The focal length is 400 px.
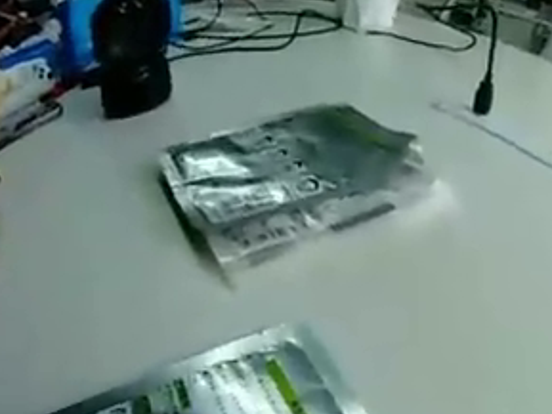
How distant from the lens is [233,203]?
0.23 m

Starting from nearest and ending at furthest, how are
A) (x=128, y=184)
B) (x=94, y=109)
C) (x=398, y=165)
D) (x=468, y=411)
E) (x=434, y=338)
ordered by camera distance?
(x=468, y=411)
(x=434, y=338)
(x=398, y=165)
(x=128, y=184)
(x=94, y=109)

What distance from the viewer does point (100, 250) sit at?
22.9cm

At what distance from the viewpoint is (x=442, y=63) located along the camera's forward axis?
1.833 feet

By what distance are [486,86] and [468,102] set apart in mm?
55

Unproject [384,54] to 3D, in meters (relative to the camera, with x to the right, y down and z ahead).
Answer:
(0.152, -0.245, 0.588)

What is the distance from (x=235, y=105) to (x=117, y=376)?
0.30 metres

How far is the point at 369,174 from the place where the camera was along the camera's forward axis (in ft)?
0.79

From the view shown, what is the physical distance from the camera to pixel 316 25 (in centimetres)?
82.9

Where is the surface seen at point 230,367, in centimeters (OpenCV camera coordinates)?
(-2.0, 6.2, 15.3)

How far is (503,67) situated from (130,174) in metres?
0.60

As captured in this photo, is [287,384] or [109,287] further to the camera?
[109,287]

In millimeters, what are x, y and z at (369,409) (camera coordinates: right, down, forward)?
(32, 74, 132)

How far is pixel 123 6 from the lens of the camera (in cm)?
36.2

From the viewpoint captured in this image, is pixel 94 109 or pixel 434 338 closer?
pixel 434 338

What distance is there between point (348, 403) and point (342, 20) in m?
0.91

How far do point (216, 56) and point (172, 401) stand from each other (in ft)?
1.86

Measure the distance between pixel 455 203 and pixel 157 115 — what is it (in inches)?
11.95

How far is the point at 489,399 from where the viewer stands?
0.13m

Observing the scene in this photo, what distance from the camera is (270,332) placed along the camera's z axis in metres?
0.17

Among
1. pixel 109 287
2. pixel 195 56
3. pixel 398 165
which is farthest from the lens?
pixel 195 56

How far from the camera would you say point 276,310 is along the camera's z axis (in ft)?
0.58
